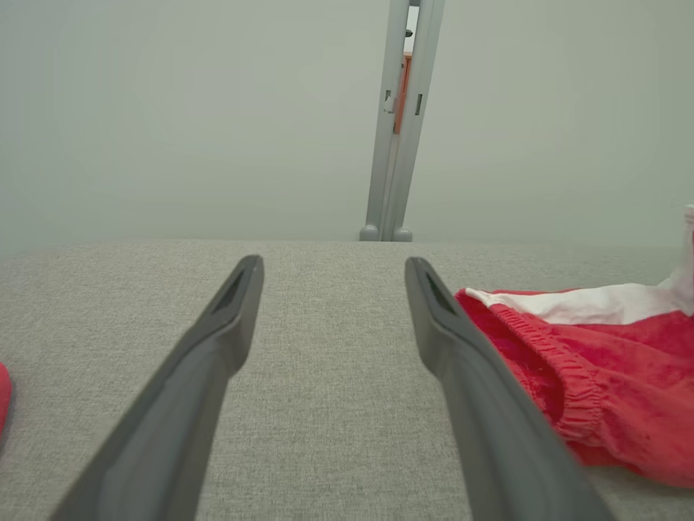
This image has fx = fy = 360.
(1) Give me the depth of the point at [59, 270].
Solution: 32.6 cm
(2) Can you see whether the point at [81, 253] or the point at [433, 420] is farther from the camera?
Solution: the point at [81, 253]
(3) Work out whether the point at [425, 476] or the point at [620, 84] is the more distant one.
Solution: the point at [620, 84]
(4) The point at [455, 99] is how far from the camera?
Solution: 61.8 cm
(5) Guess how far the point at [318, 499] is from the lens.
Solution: 17.7 cm
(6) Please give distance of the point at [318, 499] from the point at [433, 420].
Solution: 8.1 cm
